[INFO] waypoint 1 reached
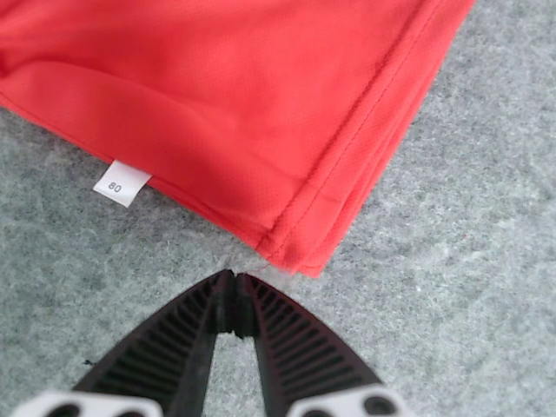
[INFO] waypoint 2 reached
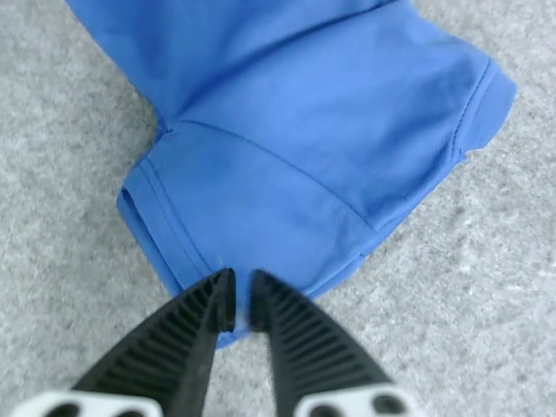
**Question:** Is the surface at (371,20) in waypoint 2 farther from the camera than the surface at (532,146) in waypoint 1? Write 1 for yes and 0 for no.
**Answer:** 1

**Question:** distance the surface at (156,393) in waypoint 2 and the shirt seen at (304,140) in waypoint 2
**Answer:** approx. 149 millimetres

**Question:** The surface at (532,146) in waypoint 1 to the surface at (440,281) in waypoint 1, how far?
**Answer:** approx. 72 millimetres

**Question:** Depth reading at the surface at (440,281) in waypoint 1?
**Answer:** approx. 174 millimetres

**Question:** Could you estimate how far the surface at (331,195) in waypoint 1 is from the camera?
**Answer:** approx. 163 millimetres

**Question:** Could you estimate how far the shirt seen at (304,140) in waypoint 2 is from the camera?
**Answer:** approx. 204 millimetres

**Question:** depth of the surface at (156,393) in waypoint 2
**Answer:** approx. 80 millimetres

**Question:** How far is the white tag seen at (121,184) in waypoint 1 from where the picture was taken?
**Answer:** approx. 165 millimetres

